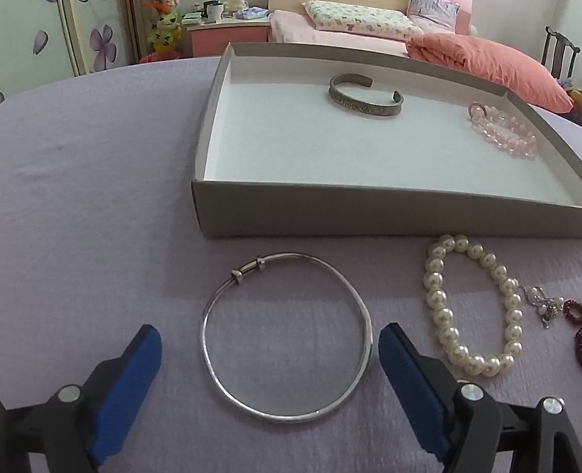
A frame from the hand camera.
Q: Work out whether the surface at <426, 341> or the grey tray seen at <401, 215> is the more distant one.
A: the grey tray seen at <401, 215>
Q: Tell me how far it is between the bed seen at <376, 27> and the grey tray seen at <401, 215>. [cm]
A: 177.7 centimeters
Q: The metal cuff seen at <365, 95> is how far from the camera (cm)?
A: 26.4 centimeters
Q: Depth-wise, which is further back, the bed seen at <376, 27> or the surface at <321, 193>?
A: the bed seen at <376, 27>
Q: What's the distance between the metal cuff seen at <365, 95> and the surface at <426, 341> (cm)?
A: 22.3 centimeters
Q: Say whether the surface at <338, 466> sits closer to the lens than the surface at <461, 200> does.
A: yep
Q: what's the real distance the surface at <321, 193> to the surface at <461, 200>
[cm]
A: 7.1 centimeters
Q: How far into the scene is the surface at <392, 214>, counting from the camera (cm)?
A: 14.4 centimeters
